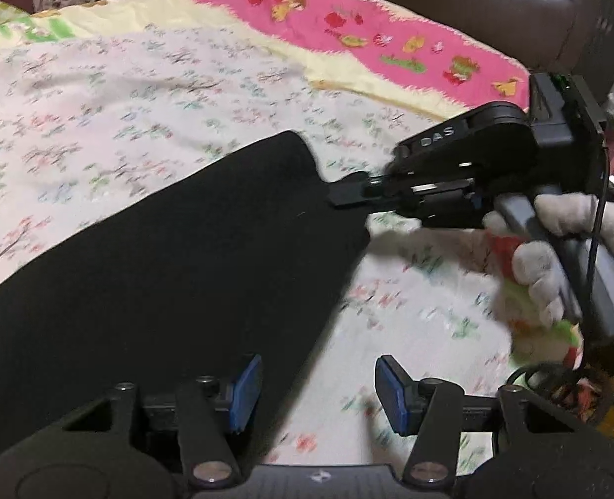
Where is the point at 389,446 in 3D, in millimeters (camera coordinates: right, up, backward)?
(40, -95, -157)

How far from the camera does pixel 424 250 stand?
0.897 feet

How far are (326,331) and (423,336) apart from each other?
2.44 inches

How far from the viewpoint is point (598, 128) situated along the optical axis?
15.2cm

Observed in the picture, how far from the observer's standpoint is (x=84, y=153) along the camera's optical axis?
26.6 cm

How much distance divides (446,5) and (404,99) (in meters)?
0.652

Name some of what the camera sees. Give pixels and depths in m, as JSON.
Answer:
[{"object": "black pants", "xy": [159, 255], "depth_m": 0.180}, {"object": "floral bedsheet", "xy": [70, 97], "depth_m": 0.325}]

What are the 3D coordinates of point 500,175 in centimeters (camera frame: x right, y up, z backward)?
(11.4, 4.6, -19.4)

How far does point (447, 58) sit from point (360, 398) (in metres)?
0.816

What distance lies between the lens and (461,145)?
0.600 feet

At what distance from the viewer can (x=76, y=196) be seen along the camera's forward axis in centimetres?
23.0

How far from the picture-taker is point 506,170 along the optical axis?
0.621 feet

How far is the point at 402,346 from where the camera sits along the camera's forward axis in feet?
0.664

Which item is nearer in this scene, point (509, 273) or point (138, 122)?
point (509, 273)

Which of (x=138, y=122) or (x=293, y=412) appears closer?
(x=293, y=412)

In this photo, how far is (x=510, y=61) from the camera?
72.7 centimetres

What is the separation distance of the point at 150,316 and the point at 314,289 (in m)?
0.094

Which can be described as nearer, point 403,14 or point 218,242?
point 218,242
